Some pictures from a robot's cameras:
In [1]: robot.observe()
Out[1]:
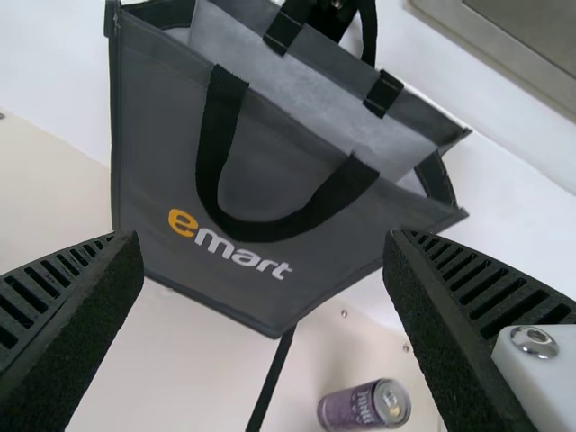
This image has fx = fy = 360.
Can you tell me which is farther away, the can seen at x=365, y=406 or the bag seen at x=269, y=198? the can
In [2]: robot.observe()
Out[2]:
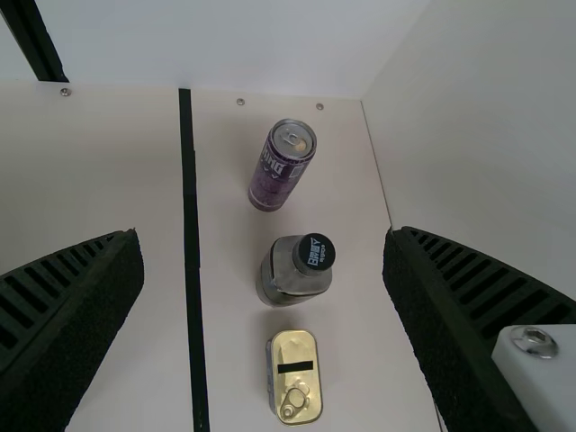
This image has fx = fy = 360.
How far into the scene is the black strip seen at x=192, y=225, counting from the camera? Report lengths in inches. 19.2 in
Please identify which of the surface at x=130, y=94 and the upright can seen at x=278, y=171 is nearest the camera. the upright can seen at x=278, y=171
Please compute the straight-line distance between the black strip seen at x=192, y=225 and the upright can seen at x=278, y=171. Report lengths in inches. 6.1 in
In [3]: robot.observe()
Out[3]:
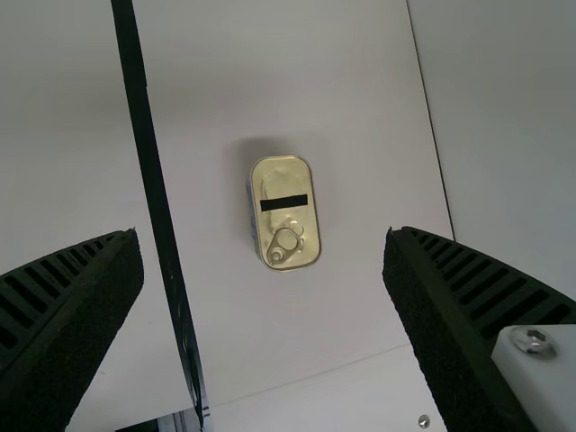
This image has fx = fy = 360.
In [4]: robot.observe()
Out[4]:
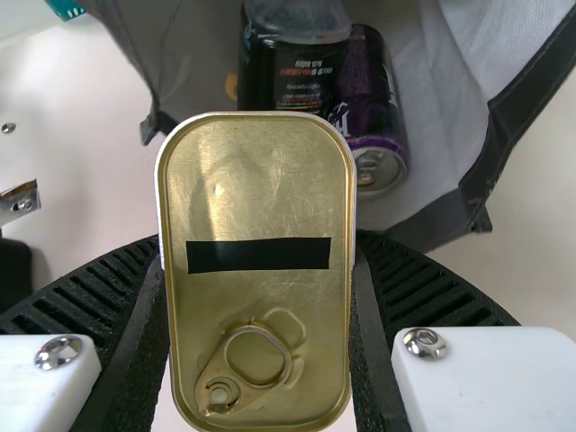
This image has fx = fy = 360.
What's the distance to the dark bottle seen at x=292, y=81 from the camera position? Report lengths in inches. 9.0 in
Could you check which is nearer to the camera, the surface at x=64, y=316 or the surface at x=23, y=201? the surface at x=64, y=316
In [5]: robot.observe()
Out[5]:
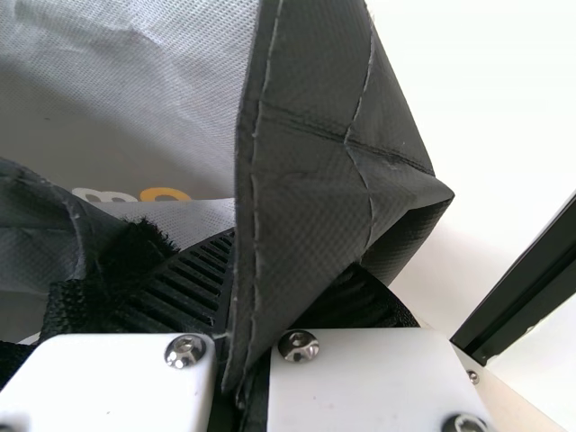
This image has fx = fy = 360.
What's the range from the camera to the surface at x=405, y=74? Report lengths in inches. 10.6 in
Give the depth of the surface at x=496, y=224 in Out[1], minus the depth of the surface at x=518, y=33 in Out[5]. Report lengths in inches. 9.2 in
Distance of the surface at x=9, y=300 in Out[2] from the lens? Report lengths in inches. 3.0 in
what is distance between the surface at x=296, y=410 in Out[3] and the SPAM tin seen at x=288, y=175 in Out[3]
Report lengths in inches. 9.2 in
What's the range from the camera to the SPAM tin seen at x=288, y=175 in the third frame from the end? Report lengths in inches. 12.5 in
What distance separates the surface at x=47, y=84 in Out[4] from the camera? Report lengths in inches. 15.8 in
